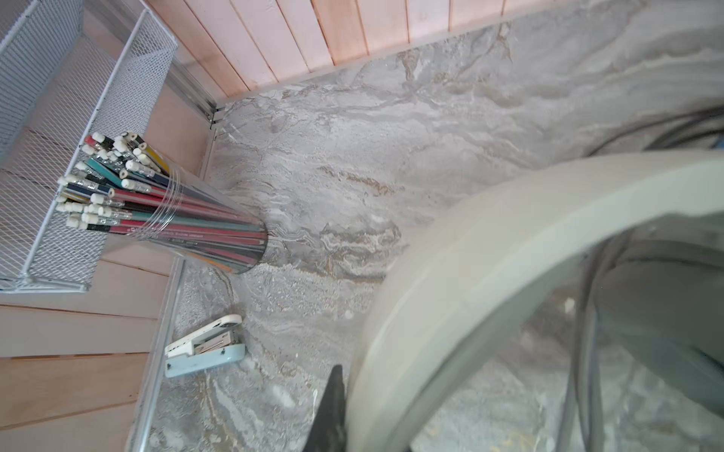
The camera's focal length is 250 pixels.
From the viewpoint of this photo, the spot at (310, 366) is 29cm away.
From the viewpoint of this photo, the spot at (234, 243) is 32cm away.
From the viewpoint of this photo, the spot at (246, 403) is 30cm away.
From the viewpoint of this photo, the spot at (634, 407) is 20cm away.
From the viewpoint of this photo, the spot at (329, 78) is 43cm away.
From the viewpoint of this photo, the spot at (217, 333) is 32cm away.
